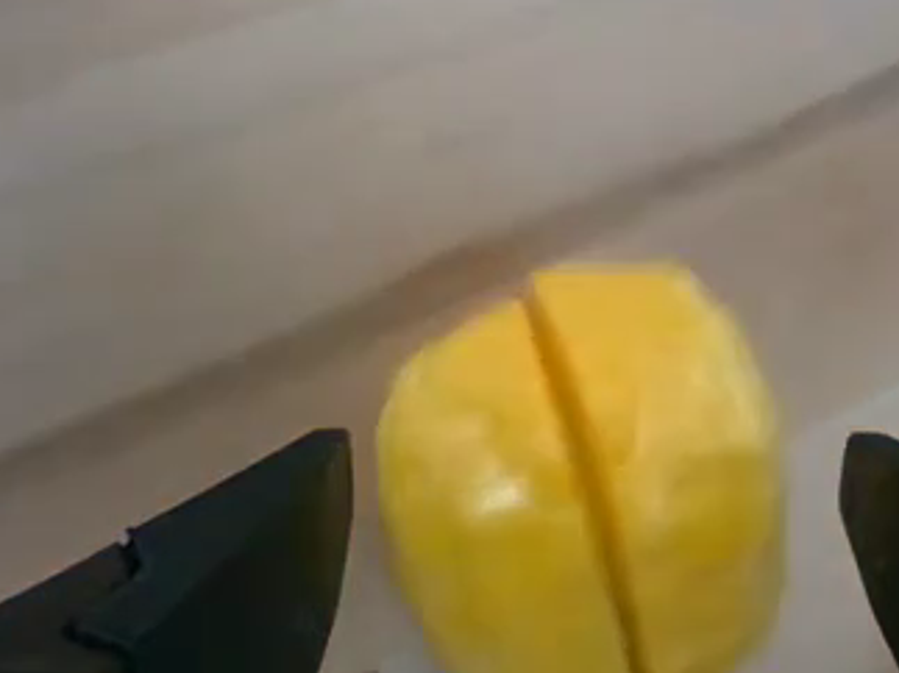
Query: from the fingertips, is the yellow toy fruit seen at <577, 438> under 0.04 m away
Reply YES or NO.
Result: YES
